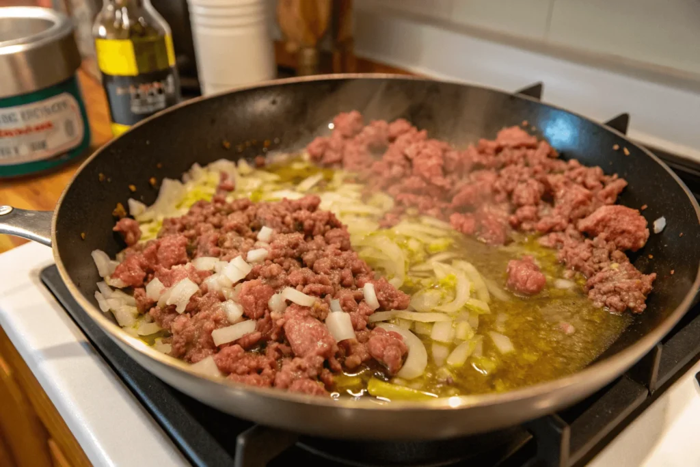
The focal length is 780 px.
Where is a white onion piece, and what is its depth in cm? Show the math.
Position in the image: (413, 353)
Endpoints: (396, 325), (420, 375)
Apparent size = sqrt((420 - 396)^2 + (375 - 325)^2) = 55 px
Real size: about 2.6 cm
Depth = focal length * real size / apparent size = 780 * 2.6 / 55 = 36.9 cm
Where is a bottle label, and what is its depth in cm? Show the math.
Position in the image: (137, 78)
Endpoints: (127, 128), (141, 38)
Apparent size = sqrt((141 - 127)^2 + (128 - 38)^2) = 91 px
Real size: about 6.0 cm
Depth = focal length * real size / apparent size = 780 * 6.0 / 91 = 51.4 cm
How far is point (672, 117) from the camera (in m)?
0.491
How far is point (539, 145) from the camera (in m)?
0.491
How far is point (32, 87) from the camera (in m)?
0.487
